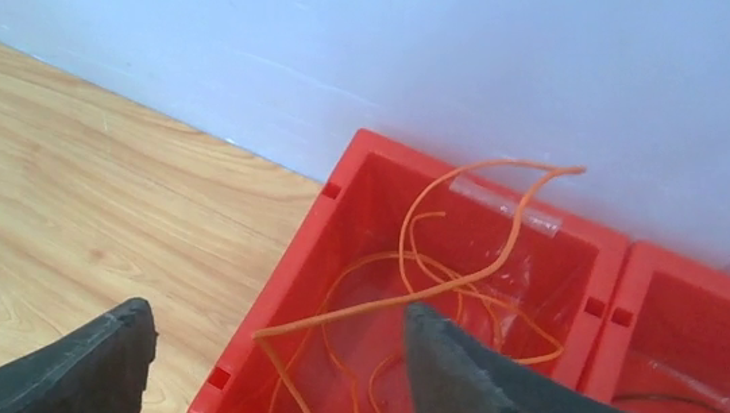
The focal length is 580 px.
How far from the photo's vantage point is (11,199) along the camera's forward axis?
1.071 feet

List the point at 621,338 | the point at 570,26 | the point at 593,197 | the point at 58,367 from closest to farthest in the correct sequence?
1. the point at 58,367
2. the point at 570,26
3. the point at 621,338
4. the point at 593,197

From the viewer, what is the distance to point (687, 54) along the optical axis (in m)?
0.177

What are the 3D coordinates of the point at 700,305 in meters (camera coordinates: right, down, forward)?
(0.129, 0.039, 0.237)

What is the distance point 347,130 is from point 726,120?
15.0cm

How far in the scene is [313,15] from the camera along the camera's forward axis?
230 mm

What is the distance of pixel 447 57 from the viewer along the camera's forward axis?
0.218 metres

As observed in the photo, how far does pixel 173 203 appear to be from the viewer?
328 millimetres

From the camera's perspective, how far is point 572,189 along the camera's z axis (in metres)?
0.244

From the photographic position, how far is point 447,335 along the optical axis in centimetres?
11.4

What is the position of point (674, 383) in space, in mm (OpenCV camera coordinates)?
(145, 85, 285)

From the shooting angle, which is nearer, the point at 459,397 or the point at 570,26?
the point at 459,397

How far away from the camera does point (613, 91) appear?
0.198 meters

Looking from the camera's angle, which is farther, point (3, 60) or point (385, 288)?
point (3, 60)

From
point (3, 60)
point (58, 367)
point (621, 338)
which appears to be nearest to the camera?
point (58, 367)

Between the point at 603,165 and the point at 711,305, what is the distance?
0.069 meters

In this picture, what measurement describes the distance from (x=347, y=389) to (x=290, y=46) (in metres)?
0.162

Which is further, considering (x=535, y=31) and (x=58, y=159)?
(x=58, y=159)

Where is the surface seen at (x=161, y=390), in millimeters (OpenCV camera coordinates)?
(-103, 93, 277)

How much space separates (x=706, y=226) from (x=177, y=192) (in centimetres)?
25.8

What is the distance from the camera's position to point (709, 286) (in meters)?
0.229

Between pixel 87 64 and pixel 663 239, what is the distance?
0.327 m

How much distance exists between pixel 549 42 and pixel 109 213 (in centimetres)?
25.0
